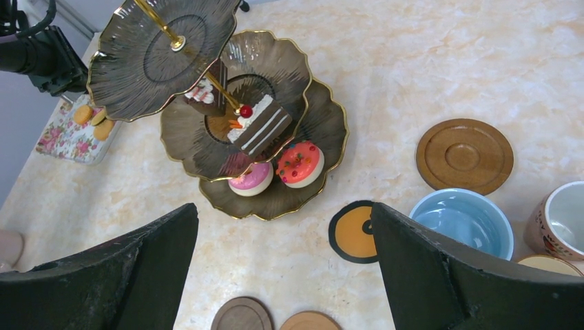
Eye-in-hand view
Prompt: Suppose the image is mirrored top-to-bottom; is the red cake then positioned higher in it than the blue mug at (461,219)?
Response: No.

Prompt: If the gripper's shell got scuffed by the orange disc, which side, left or right in the camera's view, would the scuff least likely be on?
Response: Left.

Prompt: Moving a pointer rightward across the image, is the red cake reached after the blue mug at (461,219)?
Response: No.

Prompt: Is the patterned mug at (561,216)'s center x pixel coordinate greater than the orange disc's?
Response: Yes.

Prompt: After mirroring the image horizontally, which of the two has the larger x coordinate, the blue mug at (461,219) or the red cake?
Response: The red cake.

Prompt: Taking min over x of the image's centre point and the brown coaster at (465,157), which would be picked, the object or the centre?
Response: The centre.

